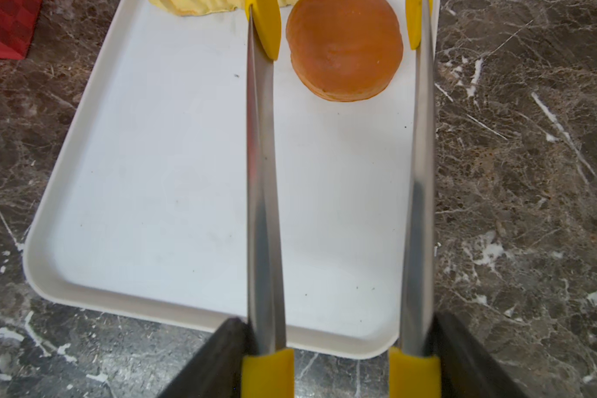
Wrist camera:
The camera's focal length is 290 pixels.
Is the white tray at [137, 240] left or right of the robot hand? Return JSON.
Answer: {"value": "left"}
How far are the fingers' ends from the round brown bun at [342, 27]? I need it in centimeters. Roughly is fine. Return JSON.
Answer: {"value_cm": 19}
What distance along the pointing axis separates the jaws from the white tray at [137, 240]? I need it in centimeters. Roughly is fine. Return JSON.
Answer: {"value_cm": 11}
